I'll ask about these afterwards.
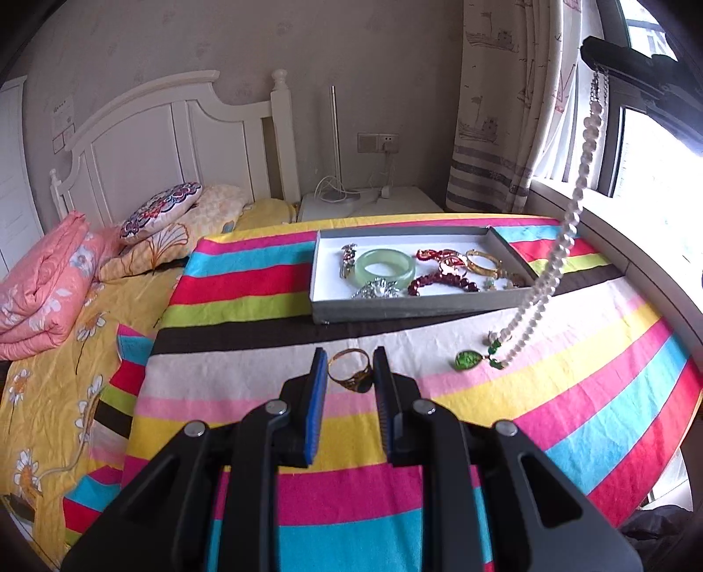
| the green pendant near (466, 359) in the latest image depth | 240mm. |
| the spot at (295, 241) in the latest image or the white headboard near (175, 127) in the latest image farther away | The white headboard near (175, 127) in the latest image. |
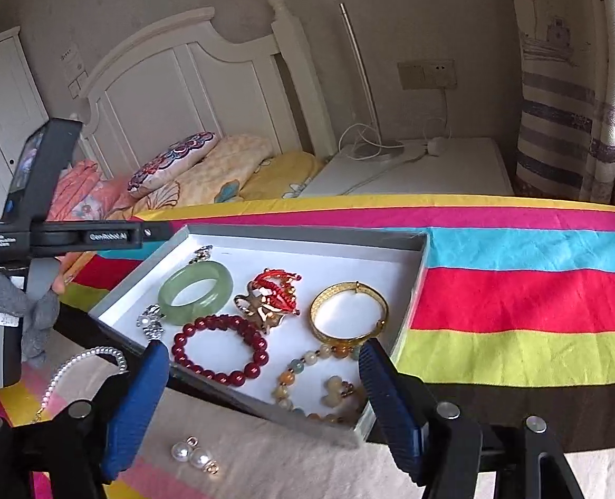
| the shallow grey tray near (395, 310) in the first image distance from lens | 282mm. |
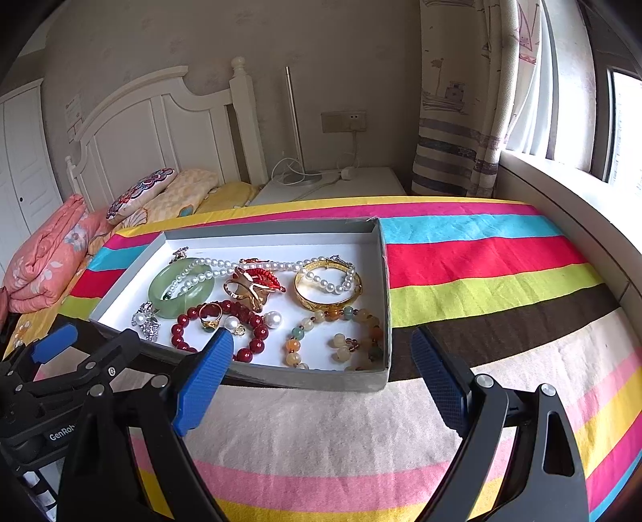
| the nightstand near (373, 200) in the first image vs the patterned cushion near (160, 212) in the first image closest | The patterned cushion. |
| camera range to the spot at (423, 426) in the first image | 71mm. |
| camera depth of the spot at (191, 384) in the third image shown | 69mm. |
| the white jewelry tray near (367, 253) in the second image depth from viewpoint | 287mm. |
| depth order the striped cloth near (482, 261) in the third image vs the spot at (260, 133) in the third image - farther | The spot at (260, 133) in the third image. |
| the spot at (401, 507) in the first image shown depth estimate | 142mm. |
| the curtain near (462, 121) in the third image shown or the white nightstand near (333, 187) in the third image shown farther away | The white nightstand. |
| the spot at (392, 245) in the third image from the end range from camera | 416mm. |
